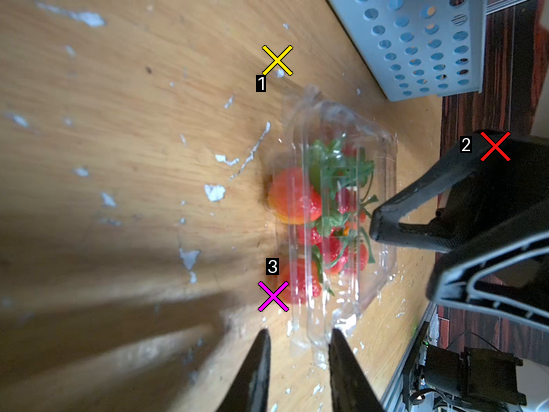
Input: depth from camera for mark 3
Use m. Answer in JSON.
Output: {"value_m": 0.127}
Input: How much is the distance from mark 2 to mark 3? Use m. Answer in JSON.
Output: {"value_m": 0.135}
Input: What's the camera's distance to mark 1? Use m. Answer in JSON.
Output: {"value_m": 0.119}
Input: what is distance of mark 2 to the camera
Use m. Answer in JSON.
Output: {"value_m": 0.108}
